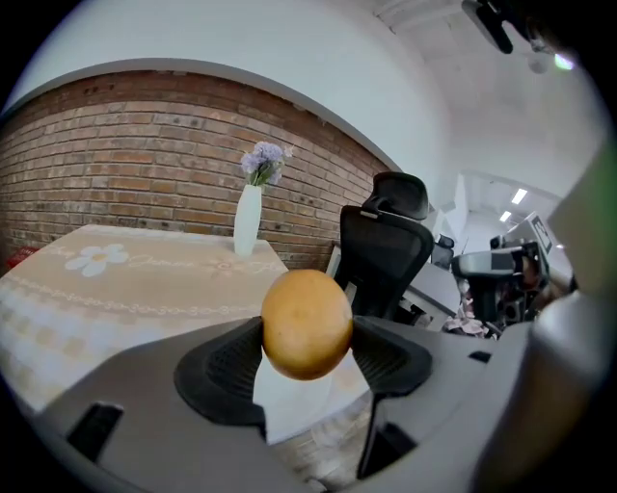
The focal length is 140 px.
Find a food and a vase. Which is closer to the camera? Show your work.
Food: pixel (305, 308), depth ~ 7.7 cm
Vase: pixel (247, 220), depth ~ 39.8 cm
Compare the depths: 7.7 < 39.8
Closer: food
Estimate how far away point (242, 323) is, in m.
0.073
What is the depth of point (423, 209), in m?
0.495
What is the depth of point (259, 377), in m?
0.130
